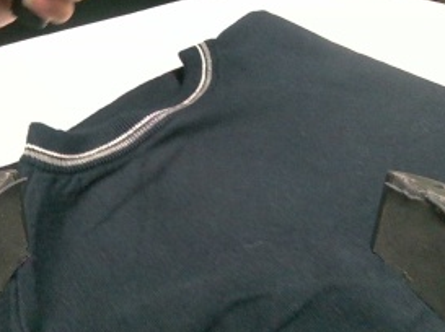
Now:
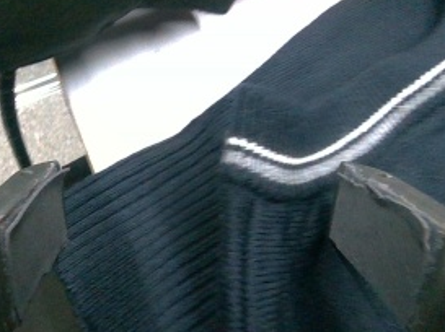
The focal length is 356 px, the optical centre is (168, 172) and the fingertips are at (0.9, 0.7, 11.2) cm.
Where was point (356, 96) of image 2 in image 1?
[109, 129]
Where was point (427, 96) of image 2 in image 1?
[147, 128]
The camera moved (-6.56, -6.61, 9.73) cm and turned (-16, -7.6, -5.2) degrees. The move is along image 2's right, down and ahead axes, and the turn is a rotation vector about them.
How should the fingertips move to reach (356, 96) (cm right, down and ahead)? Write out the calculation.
Same point in image 1: (109, 129)
Lens distortion: small
Corrected for the turn = (109, 129) rotated by (16, 7.6, 5.2) degrees = (163, 20)
Parallax in x = 163 - 356 = -193 px
Pixels from centre = 163 - 168 = -5 px
Depth = (focal length × move right - pixels from centre × move ahead) / parallax = (356 × (-6.56) - (-5) × 9.73) / (-193) = (-2335.36 - (-48.65)) / (-193) = -2286.71 / (-193) = 11.8 cm
Right of the camera = (x - centre x) × depth / focal length = (356 - 168) × 11.8 / 356 = 6.2 cm
Down from the camera = (y - centre y) × depth / focal length = (96 - 172) × 11.8 / 356 = -2.5 cm
From the fingertips = (right, down, depth) - fingertips = (6.2, -2.5, 11.8) - (0.9, 0.7, 11.2) = (5.3, -3.2, 0.6) cm
Would the fingertips close on that exact spot? no
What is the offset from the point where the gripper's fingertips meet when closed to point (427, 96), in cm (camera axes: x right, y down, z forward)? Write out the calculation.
Same point in image 1: (147, 128)
Lens distortion: small
Corrected for the turn = (147, 128) rotated by (16, 7.6, 5.2) degrees = (204, 21)
Parallax in x = 204 - 427 = -223 px
Pixels from centre = 204 - 168 = 36 px
Depth = (focal length × move right - pixels from centre × move ahead) / parallax = (356 × (-6.56) - 36 × 9.73) / (-223) = (-2335.36 - 350.28) / (-223) = -2685.64 / (-223) = 12.0 cm
Right of the camera = (x - centre x) × depth / focal length = (427 - 168) × 12.0 / 356 = 8.7 cm
Down from the camera = (y - centre y) × depth / focal length = (96 - 172) × 12.0 / 356 = -2.6 cm
From the fingertips = (right, down, depth) - fingertips = (8.7, -2.6, 12.0) - (0.9, 0.7, 11.2) = (7.8, -3.3, 0.8) cm
Would the fingertips close on that exact spot? no
